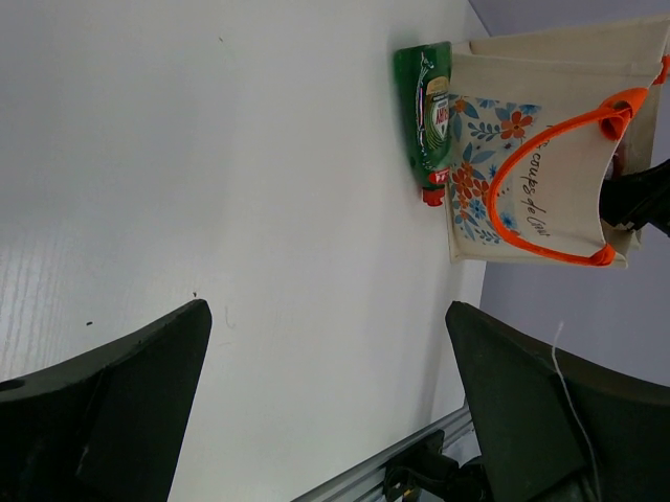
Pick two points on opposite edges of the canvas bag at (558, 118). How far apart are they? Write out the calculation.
Actual span ≈ 30.7 cm
Endpoints: (554, 261), (561, 29)
Apparent span = √((561 - 554)² + (261 - 29)²) = 232 px
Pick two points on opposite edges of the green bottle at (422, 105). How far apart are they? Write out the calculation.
Actual span ≈ 19.8 cm
Endpoints: (422, 45), (422, 200)
Apparent span = 200 - 45 = 155 px
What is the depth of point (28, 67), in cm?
21.9
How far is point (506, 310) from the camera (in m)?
0.907
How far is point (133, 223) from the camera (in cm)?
27.4
